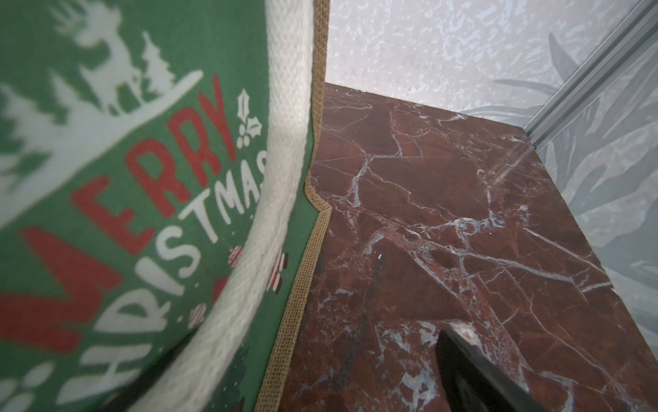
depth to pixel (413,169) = 29.5 centimeters
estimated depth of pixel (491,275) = 22.5 centimeters
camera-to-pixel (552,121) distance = 38.4 centimeters
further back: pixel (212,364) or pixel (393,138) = pixel (393,138)
